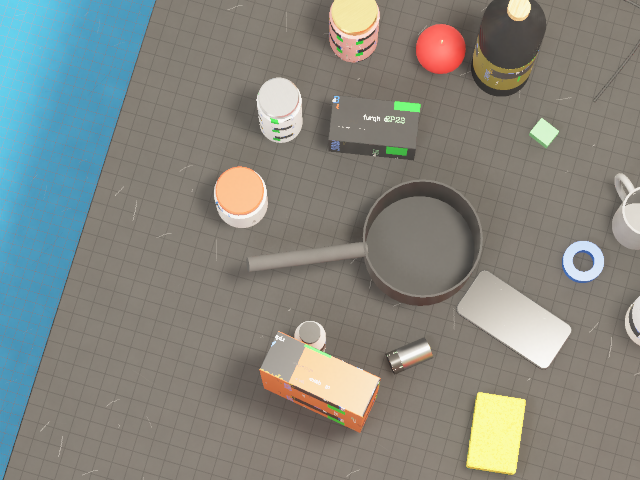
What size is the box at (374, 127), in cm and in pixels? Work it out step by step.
Actual size ≈ 12.7 cm
Edges: (330, 123), (417, 132)
Size in the image = √((417 - 330)² + (132 - 123)²) = 87 px
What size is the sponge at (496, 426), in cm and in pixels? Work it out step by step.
Actual size ≈ 10.6 cm
Edges: (490, 471), (501, 396)
Size in the image = √((501 - 490)² + (471 - 396)²) = 76 px
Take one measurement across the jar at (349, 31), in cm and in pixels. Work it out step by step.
Actual size ≈ 6.7 cm
Edges: (330, 31), (377, 31)
Size in the image = 377 - 330 = 47 px
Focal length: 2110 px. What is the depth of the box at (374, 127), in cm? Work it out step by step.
Distance from the camera = focal length · actual size / size in the image = 2110 · 12.7 / 87 = 308.0 cm
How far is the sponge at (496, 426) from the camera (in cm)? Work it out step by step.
Distance from the camera = focal length · actual size / size in the image = 2110 · 10.6 / 76 = 294.3 cm
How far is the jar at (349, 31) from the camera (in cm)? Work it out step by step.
Distance from the camera = focal length · actual size / size in the image = 2110 · 6.7 / 47 = 300.8 cm
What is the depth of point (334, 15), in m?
2.994
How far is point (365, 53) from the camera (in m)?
3.099
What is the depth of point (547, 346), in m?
3.050
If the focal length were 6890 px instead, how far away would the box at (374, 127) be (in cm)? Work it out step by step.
Distance from the camera = focal length · actual size / size in the image = 6890 · 12.7 / 87 = 1005.8 cm
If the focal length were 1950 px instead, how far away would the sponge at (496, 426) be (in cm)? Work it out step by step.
Distance from the camera = focal length · actual size / size in the image = 1950 · 10.6 / 76 = 272.0 cm
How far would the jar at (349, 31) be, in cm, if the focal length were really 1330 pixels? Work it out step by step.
Distance from the camera = focal length · actual size / size in the image = 1330 · 6.7 / 47 = 189.6 cm
